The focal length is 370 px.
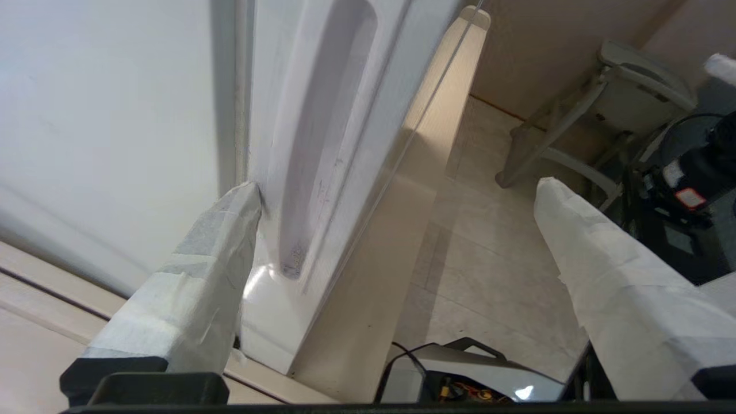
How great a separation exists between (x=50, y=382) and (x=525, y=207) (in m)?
1.812

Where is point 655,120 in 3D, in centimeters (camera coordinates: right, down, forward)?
(101.5, -32.1, 131.1)

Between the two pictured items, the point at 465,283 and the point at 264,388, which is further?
the point at 465,283

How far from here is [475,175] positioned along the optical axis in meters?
1.785

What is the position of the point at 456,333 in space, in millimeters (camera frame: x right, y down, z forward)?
(308, 423, 1297)

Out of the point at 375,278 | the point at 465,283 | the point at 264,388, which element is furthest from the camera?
the point at 465,283

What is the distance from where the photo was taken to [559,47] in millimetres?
1565

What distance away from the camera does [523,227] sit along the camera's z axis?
1.702 meters

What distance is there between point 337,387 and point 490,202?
5.045 feet

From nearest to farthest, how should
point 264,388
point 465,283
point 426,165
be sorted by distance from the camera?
1. point 264,388
2. point 426,165
3. point 465,283

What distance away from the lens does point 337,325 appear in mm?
349

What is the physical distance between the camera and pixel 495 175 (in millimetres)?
1836

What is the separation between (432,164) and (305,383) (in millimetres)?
330

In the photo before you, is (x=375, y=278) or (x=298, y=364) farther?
(x=375, y=278)

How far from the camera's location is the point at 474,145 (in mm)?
1914

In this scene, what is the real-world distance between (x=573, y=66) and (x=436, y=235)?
944mm

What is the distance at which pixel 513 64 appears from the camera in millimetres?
1698

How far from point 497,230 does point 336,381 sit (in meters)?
1.446

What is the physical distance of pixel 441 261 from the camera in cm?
145.1

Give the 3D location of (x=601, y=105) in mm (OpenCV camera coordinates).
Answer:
(863, -390, 1372)

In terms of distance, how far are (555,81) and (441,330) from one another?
47.52 inches

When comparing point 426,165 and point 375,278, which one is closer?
point 375,278

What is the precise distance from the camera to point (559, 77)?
1.643 meters
